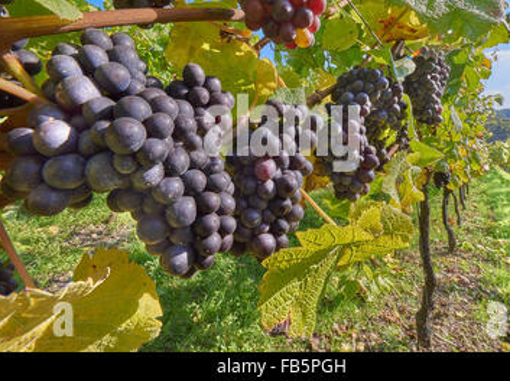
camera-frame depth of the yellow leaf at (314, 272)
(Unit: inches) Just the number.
10.8
